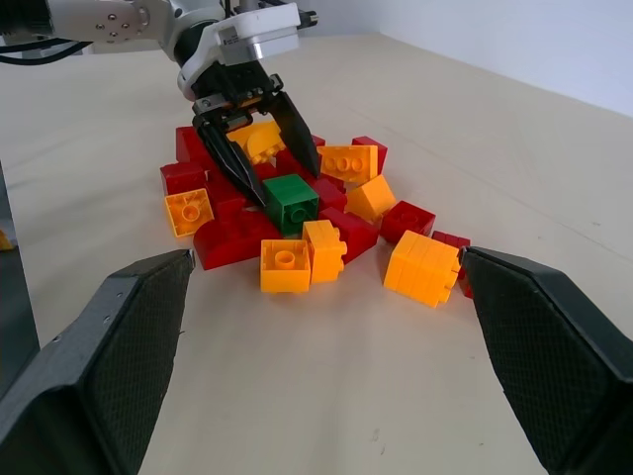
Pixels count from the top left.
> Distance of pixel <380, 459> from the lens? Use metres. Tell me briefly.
0.175 meters.
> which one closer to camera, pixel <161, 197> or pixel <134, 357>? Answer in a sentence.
That's pixel <134, 357>.
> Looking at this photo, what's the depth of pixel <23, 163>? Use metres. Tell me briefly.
0.346 meters.
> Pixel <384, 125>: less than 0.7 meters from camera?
yes
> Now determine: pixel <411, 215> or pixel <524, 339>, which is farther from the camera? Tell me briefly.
Probably pixel <411, 215>.
